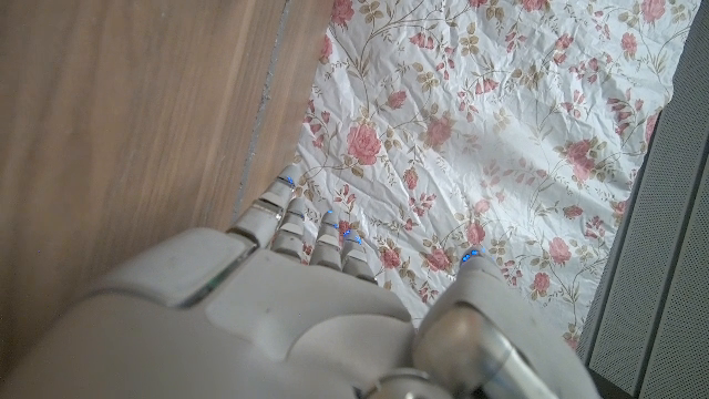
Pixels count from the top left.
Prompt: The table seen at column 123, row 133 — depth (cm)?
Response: approximately 11.5 cm

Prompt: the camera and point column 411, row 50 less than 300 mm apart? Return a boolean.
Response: false

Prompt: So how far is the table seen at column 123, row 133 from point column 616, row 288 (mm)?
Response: approximately 1720 mm

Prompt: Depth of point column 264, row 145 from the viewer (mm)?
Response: approximately 320 mm

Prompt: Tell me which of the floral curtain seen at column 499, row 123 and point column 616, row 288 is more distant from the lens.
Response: point column 616, row 288

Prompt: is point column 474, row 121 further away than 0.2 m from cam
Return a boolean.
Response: true

